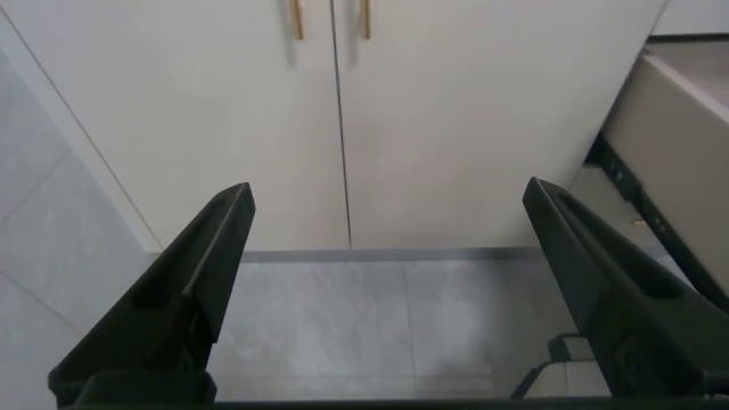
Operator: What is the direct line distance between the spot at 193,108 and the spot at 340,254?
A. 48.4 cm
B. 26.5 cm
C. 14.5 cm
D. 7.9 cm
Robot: A.
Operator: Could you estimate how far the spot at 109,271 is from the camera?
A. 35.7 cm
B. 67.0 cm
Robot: B.
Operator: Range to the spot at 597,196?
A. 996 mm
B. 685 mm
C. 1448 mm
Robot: B.
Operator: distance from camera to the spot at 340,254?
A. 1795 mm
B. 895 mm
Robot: B.
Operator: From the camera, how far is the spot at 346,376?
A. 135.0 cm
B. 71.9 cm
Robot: B.
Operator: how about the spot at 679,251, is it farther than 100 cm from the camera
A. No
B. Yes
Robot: A.
